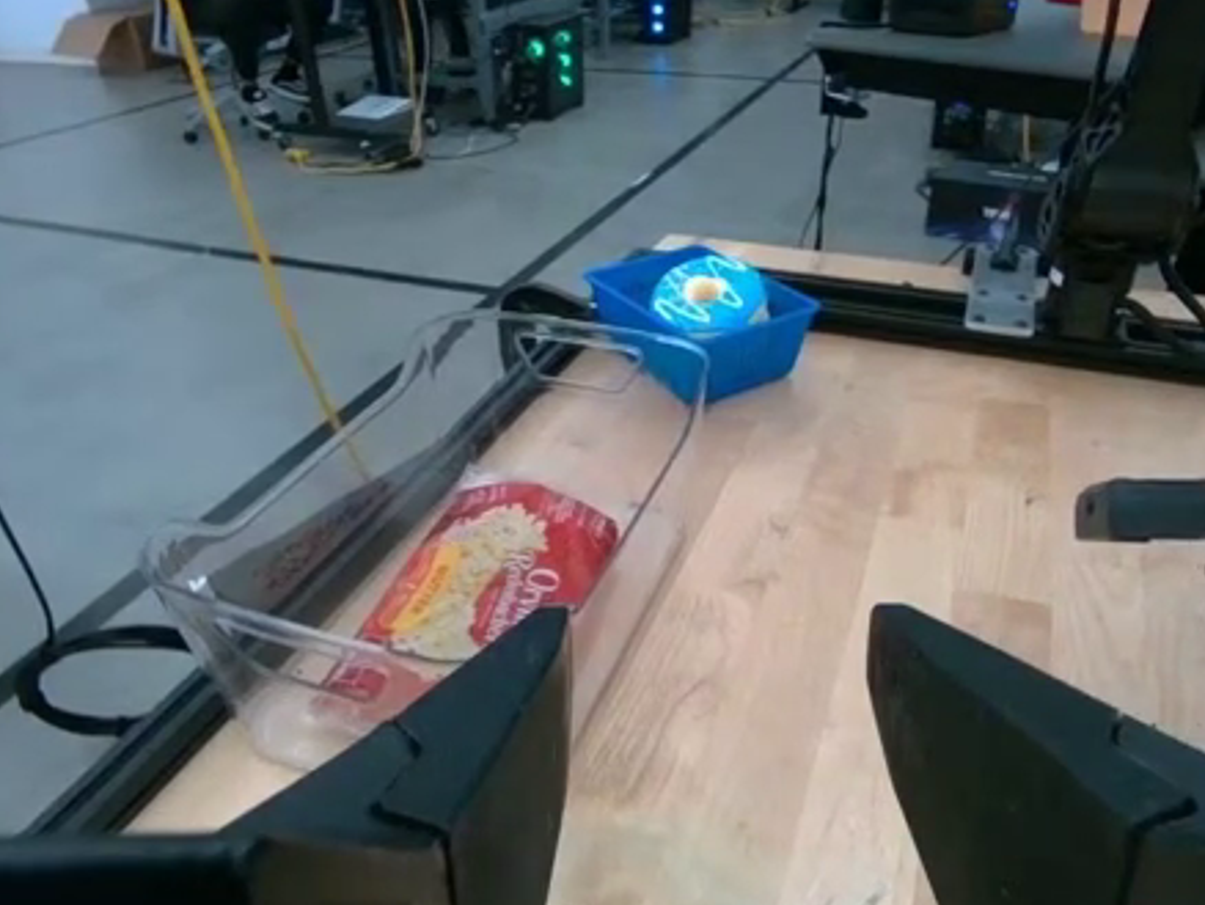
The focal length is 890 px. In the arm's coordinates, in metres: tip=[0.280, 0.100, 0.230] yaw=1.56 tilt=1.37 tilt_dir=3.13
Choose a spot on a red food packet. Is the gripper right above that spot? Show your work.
Red food packet: pixel (513, 551)
Where the gripper would land: below the picture
Gap right in the picture ~ -0.076 m
Gap up in the picture ~ 0.286 m
Picture right, in the arm's axes = (cos(yaw), sin(yaw)) = (cos(1.56), sin(1.56)) = (0.011, 1.000)
Picture up, in the arm's axes = (-sin(yaw), cos(yaw)) = (-1.000, 0.011)
Move = gap right * picture right + gap up * picture up = -0.076 * (0.011, 1.000) + 0.286 * (-1.000, 0.011) = (-0.287, -0.073) m
Goal = tip + move = (0.280, 0.100) + (-0.287, -0.073) = (-0.007, 0.027) m
Length of the move = sqrt((-0.287)**2 + (-0.073)**2) = 0.296 m
Lined up (within 0.02 m)? 0.296 >= 0.02, so no
